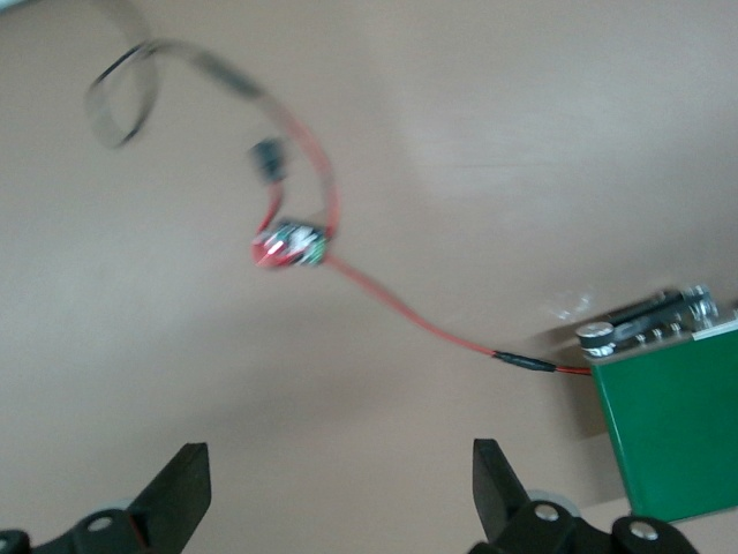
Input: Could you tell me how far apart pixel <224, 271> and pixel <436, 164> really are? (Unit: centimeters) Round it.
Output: 23 cm
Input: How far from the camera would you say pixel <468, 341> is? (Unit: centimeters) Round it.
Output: 44 cm
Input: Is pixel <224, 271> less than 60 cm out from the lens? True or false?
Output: true
